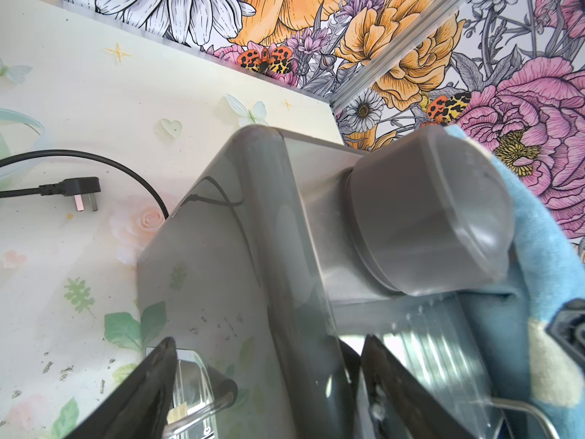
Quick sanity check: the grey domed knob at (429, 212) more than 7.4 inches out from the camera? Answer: No
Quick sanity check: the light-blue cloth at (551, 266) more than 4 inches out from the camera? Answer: Yes
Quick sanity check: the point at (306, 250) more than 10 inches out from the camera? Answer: No
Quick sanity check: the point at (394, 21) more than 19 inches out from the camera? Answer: Yes
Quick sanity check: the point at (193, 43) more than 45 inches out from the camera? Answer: No
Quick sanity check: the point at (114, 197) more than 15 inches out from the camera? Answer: No
